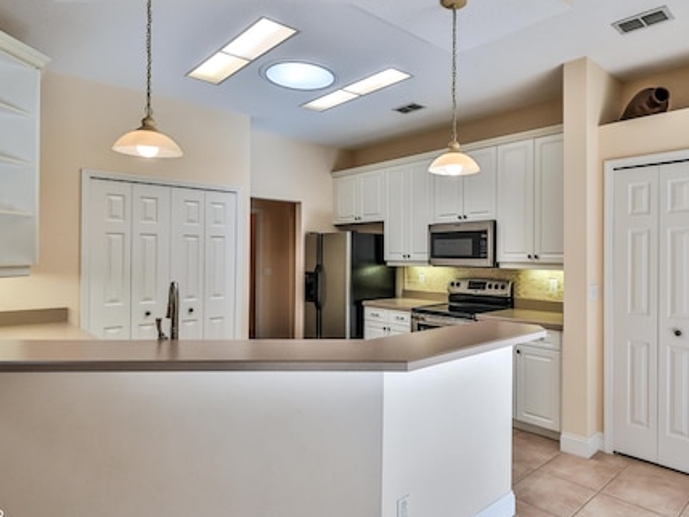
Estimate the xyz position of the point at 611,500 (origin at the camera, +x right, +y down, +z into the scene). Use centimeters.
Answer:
(157, 142, 245)

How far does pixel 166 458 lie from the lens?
5.69ft

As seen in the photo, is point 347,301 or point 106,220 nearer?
point 106,220

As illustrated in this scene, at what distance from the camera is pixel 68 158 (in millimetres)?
3837

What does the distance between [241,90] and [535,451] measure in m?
3.69

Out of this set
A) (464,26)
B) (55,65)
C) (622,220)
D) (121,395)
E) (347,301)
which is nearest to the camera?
(121,395)

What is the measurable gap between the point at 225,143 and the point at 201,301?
1539mm

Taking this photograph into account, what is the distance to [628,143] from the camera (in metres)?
2.91

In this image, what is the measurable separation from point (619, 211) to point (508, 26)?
152 centimetres

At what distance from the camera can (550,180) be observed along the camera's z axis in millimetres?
3480

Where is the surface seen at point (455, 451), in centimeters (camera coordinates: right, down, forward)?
(53, 91, 206)

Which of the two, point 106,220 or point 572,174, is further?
point 106,220

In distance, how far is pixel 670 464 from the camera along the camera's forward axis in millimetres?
2721

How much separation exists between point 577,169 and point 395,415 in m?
2.33

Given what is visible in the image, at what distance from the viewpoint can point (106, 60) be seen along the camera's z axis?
11.4 ft

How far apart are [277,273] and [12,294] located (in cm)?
318

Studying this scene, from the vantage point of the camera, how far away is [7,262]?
2.93m

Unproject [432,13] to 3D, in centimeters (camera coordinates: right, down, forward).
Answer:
(49, -133, 237)

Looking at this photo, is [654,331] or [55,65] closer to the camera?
[654,331]

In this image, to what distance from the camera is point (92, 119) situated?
12.9 ft

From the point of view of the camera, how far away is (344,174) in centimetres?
558

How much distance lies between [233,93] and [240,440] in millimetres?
3136

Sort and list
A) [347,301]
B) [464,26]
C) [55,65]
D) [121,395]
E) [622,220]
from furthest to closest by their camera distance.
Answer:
[347,301] > [55,65] > [622,220] > [464,26] > [121,395]
